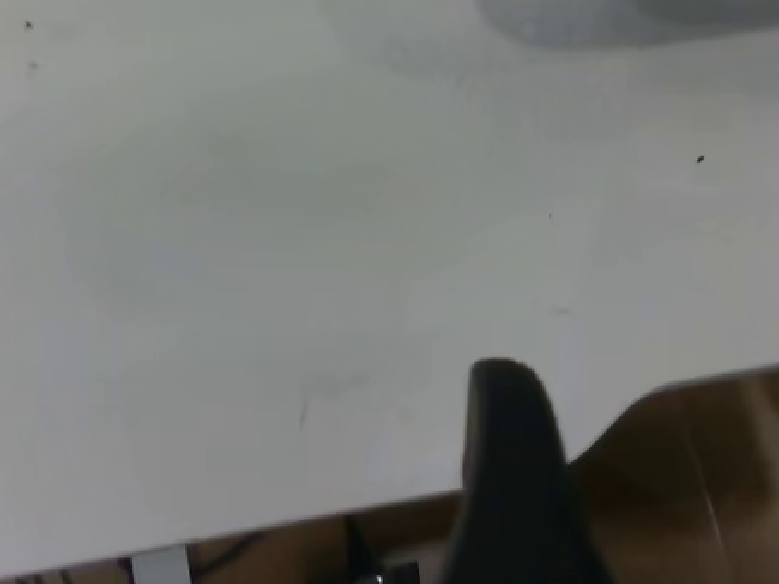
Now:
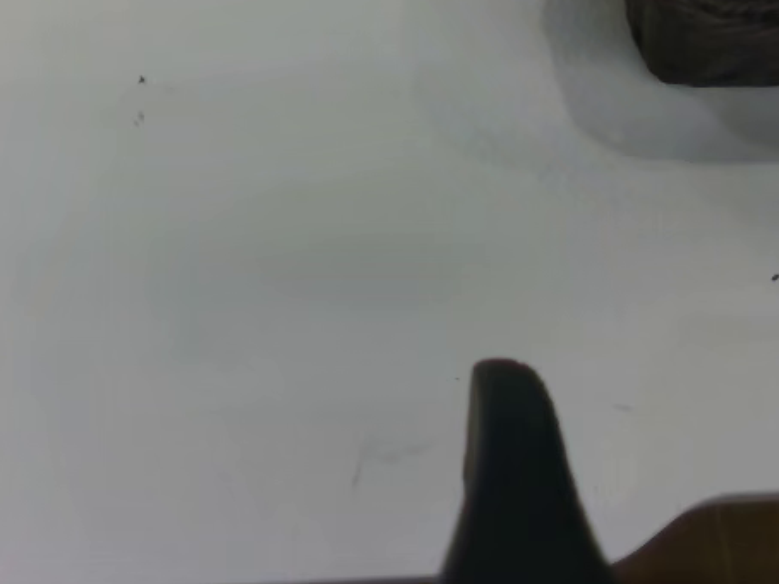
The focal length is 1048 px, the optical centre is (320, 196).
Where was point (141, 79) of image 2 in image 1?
[28, 25]
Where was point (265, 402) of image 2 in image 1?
[200, 351]
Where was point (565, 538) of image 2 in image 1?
on the gripper
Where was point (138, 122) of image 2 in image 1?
[29, 71]
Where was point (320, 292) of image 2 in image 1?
[244, 230]
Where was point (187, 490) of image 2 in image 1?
[132, 450]
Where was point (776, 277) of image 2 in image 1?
[700, 158]
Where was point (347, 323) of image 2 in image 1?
[276, 259]
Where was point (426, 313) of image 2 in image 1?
[355, 238]
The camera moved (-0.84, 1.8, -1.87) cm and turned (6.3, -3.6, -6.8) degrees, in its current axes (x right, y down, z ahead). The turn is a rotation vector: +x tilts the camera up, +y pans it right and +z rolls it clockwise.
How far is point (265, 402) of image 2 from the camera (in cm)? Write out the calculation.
In image 1: (200, 351)
Lens distortion: small
Corrected for the turn = (200, 351) rotated by (-6.3, 3.6, 6.8) degrees = (240, 458)
Parallax in y = 458 - 402 = 56 px
Pixels from centre = 458 - 196 = 262 px
Depth = (focal length * move down - pixels from centre * move ahead) / parallax = (1048 * 1.8 - 262 * (-1.87)) / 56 = (1886.4 - (-489.94)) / 56 = 2376.34 / 56 = 42.4 cm
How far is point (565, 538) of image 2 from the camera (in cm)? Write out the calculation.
In image 1: it moves with the camera, so can't triangulate
Estimated depth ≈ 8.9 cm
